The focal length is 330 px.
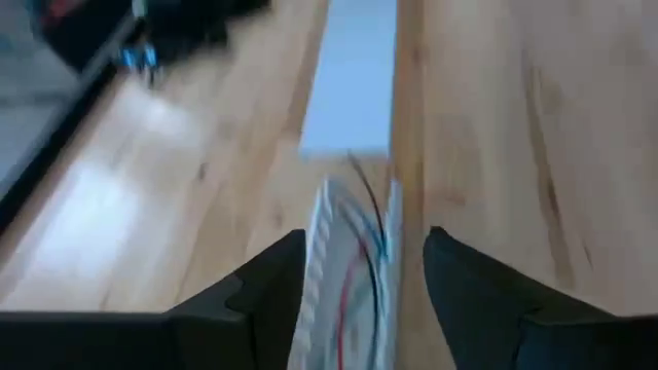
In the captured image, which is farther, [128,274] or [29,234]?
[29,234]

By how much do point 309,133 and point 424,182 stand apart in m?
0.116

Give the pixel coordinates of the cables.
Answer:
[360,242]

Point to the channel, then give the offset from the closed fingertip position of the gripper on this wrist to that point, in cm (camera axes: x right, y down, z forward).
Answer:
(350, 278), offset (0.2, 4.2, 11.7)

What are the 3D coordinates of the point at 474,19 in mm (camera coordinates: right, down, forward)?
(150, -177, 346)

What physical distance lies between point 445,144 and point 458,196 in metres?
0.050

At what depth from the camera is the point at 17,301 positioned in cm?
28.4

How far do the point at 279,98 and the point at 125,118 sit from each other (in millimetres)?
199

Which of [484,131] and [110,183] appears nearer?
[484,131]

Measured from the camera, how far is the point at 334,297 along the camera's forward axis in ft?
0.724

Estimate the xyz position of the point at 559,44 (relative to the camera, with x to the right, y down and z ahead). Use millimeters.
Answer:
(207, -130, 299)

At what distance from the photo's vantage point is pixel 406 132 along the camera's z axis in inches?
11.20

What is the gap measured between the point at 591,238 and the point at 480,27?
0.774ft

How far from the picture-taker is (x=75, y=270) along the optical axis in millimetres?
287

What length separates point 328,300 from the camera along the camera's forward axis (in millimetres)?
220

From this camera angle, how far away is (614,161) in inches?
8.99

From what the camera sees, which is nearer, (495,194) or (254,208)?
(495,194)

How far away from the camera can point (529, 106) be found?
0.270 meters

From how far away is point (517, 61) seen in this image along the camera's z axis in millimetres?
299
